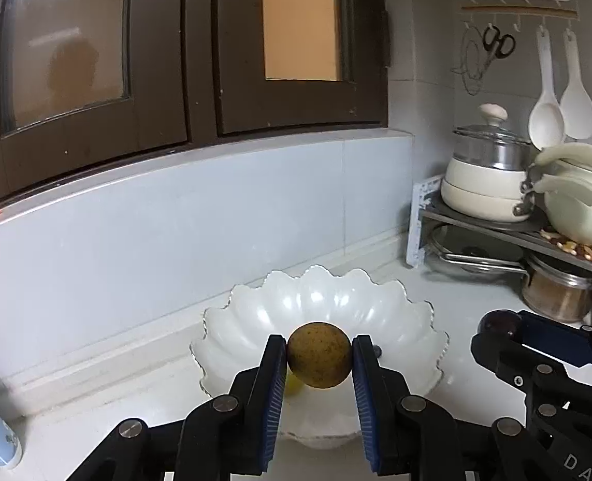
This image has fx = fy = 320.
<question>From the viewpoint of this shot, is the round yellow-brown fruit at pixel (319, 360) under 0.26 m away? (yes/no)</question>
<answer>Yes</answer>
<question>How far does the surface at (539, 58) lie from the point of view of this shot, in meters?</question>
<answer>Maybe 0.347 m.</answer>
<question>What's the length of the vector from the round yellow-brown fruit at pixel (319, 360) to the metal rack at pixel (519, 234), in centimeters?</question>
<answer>It comes to 45.1 cm.</answer>
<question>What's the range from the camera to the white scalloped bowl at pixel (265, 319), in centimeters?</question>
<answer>Approximately 43.3 cm.</answer>
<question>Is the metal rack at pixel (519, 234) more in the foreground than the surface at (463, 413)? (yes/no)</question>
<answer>No</answer>
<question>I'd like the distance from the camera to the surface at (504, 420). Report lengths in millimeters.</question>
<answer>Roughly 60 mm from the viewpoint.</answer>
